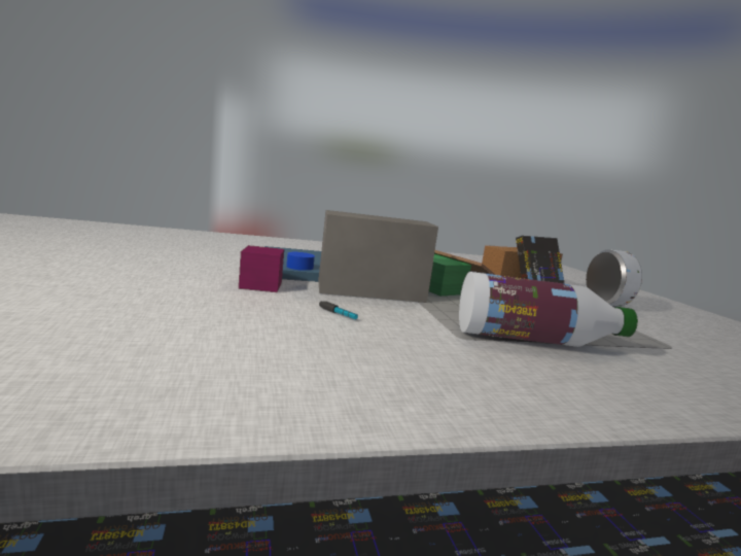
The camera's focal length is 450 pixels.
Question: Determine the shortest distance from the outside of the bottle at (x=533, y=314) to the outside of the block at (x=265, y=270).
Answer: 21cm

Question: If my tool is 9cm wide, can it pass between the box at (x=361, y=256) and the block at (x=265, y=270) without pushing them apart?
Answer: no

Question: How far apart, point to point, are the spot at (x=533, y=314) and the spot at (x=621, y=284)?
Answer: 30cm

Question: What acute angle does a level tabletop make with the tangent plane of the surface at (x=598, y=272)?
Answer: 90 deg

